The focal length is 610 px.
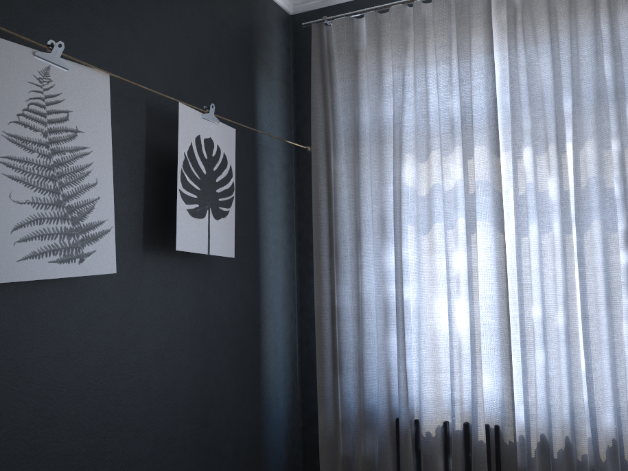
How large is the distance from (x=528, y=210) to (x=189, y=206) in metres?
1.48

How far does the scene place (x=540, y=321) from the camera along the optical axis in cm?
267

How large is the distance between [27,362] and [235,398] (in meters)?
1.15

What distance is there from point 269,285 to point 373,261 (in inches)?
21.4

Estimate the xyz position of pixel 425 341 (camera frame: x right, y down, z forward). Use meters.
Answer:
(0.52, 0.50, 2.85)

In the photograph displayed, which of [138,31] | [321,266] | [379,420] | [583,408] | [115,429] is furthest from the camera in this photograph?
[321,266]

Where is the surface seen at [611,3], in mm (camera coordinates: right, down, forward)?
(1262, -985, 2597)

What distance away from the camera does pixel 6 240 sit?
1.62 meters

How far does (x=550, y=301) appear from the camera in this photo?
2.62m

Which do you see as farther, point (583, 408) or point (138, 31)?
point (583, 408)

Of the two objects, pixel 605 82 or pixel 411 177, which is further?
pixel 411 177

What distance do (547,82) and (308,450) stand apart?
2.20 metres

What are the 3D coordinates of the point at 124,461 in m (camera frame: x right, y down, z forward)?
(-0.65, 0.78, 2.09)

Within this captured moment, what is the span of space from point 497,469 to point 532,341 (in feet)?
1.99

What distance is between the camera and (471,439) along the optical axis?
2.78m

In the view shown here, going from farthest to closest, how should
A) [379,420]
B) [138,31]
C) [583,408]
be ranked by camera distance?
[379,420], [583,408], [138,31]

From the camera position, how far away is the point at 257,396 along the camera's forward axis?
2.92 metres

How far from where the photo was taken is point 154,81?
7.76 feet

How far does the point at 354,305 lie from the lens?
3.02 meters

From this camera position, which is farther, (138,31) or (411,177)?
(411,177)

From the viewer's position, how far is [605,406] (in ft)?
8.28

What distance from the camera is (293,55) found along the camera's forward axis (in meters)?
3.49

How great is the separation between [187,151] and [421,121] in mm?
1189
